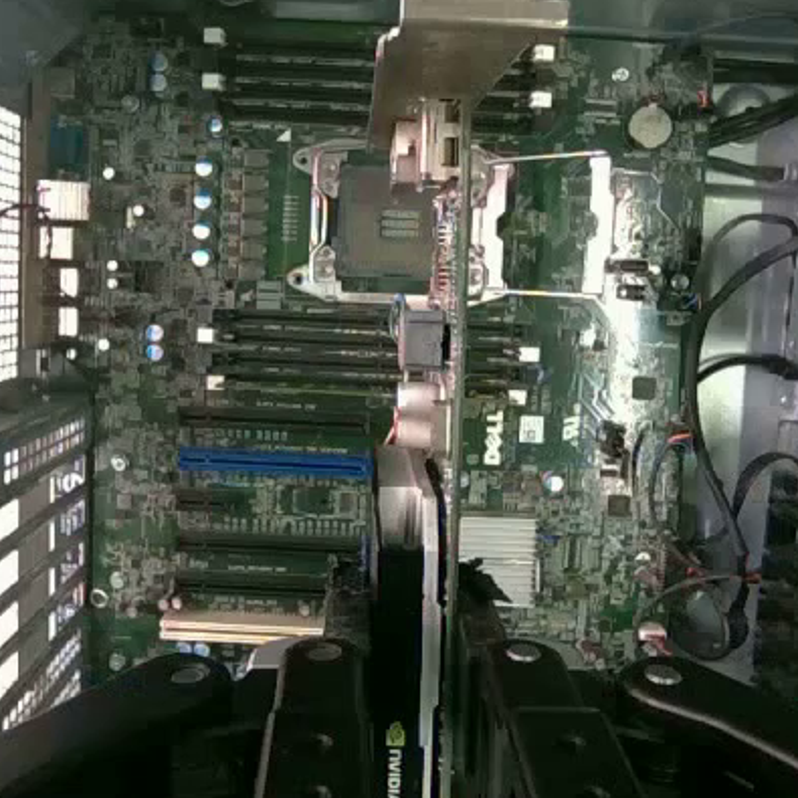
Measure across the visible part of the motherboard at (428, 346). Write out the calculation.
Physical size ~ 29.9 cm
Opposite edges: (59, 346), (677, 346)
Apparent size = 677 - 59 = 618 px
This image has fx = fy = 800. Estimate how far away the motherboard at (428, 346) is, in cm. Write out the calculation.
Depth = focal length * physical size / apparent size = 800 * 29.9 / 618 = 38.7 cm
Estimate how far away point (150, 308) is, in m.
0.386
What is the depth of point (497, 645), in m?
0.109
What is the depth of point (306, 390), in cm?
38.7
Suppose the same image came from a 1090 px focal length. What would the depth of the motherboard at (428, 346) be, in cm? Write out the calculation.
Depth = focal length * physical size / apparent size = 1090 * 29.9 / 618 = 52.7 cm
